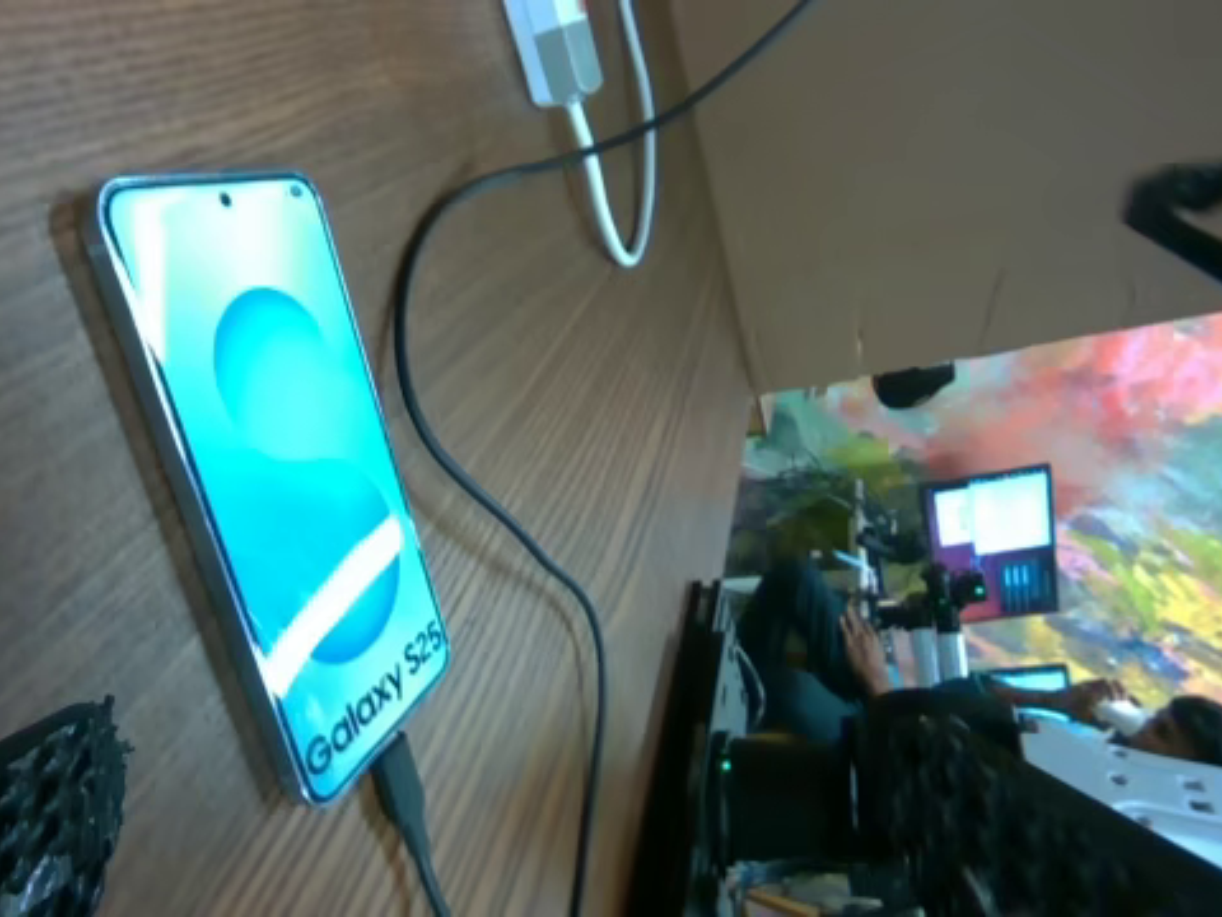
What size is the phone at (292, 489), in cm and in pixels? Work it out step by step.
Real size ≈ 14.3 cm
Edges: (188, 176), (379, 749)
Size in pixels = √((379 − 188)² + (749 − 176)²) = 604 px
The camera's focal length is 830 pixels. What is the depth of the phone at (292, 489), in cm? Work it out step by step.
Distance from the camera = focal length × real size ÷ size in pixels = 830 × 14.3 ÷ 604 = 19.7 cm
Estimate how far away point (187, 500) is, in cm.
17.2
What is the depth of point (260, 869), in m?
0.182
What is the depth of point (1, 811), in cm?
7.4
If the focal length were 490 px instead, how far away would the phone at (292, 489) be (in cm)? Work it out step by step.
Distance from the camera = focal length × real size ÷ size in pixels = 490 × 14.3 ÷ 604 = 11.6 cm
